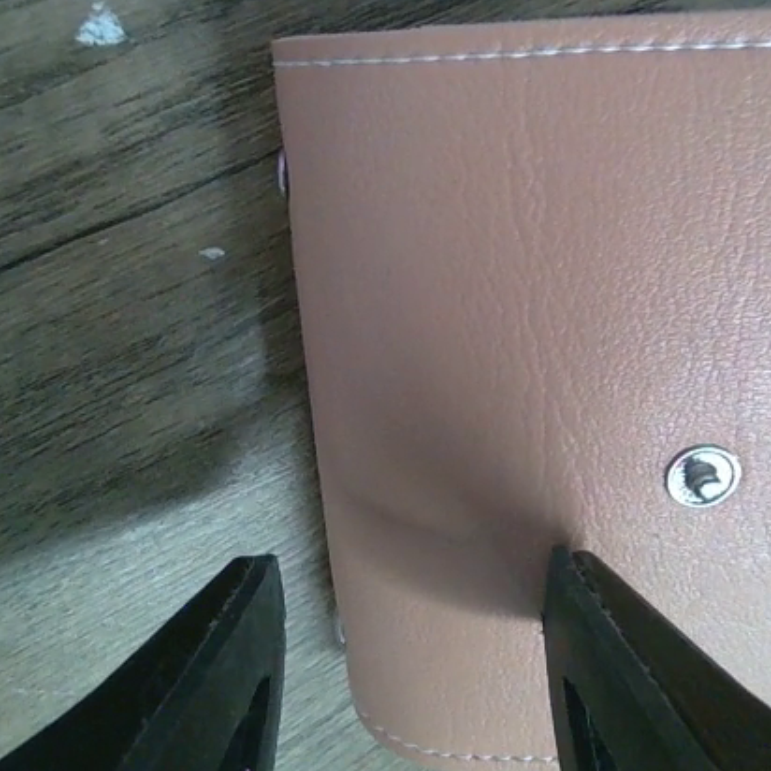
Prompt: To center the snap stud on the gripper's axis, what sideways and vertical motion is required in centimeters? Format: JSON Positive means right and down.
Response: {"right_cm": 3.5, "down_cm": -1.8}

